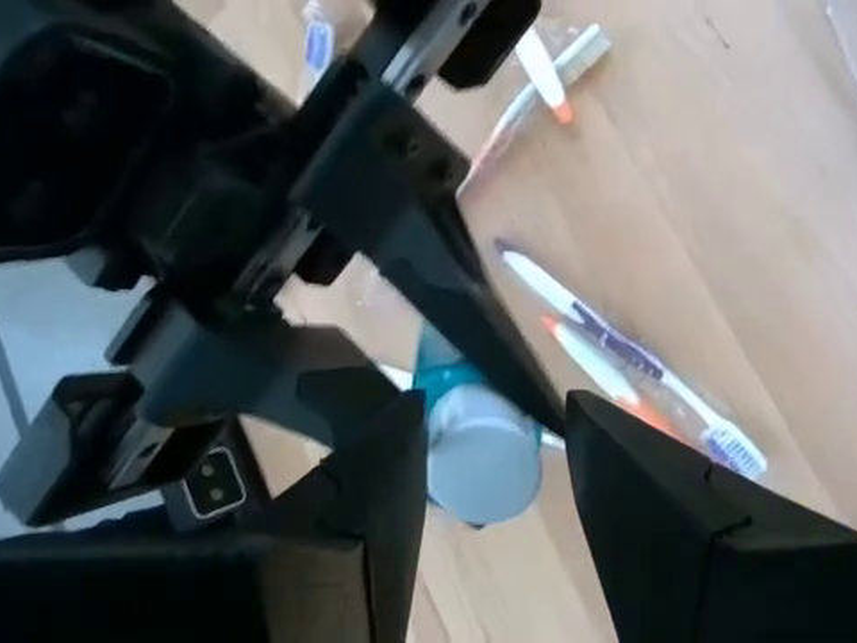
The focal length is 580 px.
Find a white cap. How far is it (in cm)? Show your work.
Location: (484, 467)
Opposite edges: (484, 386), (484, 524)
Size in pixels = 524 − 386 = 138 px
Actual size ≈ 2.8 cm
Depth = focal length × actual size ÷ size in pixels = 580 × 2.8 ÷ 138 = 11.8 cm
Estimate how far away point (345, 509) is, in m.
0.06
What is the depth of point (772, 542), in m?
0.06
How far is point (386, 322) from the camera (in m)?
0.38
